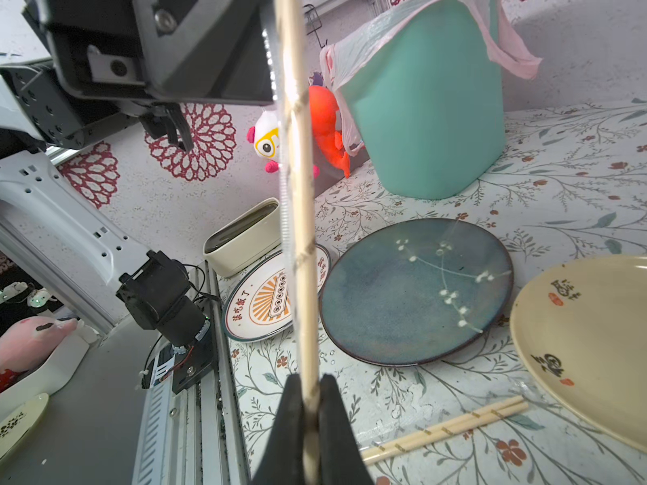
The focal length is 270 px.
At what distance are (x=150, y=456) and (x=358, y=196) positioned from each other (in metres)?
0.531

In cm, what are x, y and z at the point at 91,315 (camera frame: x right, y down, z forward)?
(-57.1, 16.7, 64.3)

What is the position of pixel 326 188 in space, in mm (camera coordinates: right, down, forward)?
(5, -142, 757)

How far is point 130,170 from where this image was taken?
61.5cm

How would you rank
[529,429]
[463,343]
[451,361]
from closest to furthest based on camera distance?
[529,429] < [463,343] < [451,361]

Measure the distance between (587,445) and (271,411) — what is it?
0.840 ft

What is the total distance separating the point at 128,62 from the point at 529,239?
0.386 m

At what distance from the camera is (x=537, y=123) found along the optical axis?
50.6 centimetres

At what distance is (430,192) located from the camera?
18.06 inches

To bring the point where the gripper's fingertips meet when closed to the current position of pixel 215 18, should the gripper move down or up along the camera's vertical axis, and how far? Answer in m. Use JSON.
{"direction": "up", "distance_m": 0.119}

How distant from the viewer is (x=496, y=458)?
193 mm

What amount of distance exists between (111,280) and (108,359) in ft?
1.038

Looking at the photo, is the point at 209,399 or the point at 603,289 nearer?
the point at 603,289

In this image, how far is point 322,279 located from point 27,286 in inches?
44.37

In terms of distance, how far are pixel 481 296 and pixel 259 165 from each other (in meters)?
0.618

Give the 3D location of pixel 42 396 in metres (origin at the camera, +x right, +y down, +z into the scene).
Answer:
(-0.564, 0.288, 0.522)

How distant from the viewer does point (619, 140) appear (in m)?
0.378

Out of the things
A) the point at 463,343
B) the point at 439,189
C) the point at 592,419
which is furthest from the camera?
the point at 439,189

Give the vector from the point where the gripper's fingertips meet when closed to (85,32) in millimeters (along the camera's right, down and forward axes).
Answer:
(-87, -124, 2)

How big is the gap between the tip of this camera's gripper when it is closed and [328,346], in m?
0.243

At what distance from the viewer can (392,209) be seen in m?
0.508

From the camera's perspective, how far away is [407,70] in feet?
1.151

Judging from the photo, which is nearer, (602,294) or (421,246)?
(602,294)

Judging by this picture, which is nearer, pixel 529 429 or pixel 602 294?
pixel 529 429

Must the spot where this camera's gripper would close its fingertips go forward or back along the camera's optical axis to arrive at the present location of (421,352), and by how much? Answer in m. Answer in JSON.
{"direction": "forward", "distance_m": 0.155}

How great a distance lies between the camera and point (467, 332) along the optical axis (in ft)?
0.802

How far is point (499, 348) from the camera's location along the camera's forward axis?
0.246 metres
